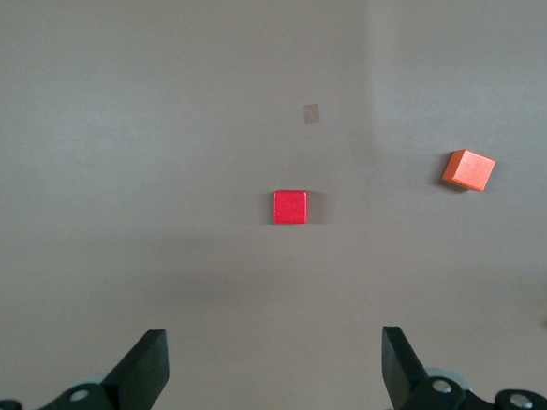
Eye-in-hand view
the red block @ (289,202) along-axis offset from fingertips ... 39cm
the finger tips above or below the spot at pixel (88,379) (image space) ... above
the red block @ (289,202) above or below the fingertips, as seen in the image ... above
